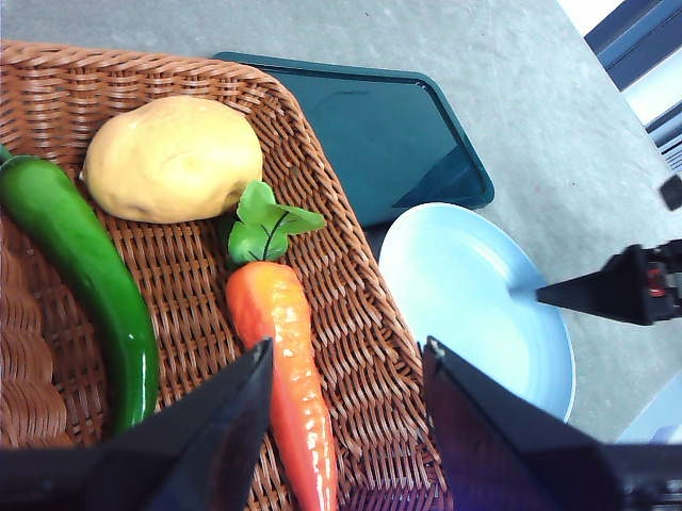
Question: Right or left: which way to slide the gripper toward the rounded yellow-brown potato at (174,158)?
Answer: left

Question: Vertical offset of the rounded yellow-brown potato at (174,158) w.r.t. gripper axis, end-effector frame. I need it in cm.
Answer: up by 3.3

Question: What's the sideways correction so the jaws line up with the brown woven wicker basket at (361,320) (cm)?
Answer: right by 0.7

Question: tool tip to the long glossy green pepper at (91,282), distance please
I need it in cm. Leave out the unit.
Answer: 14.6

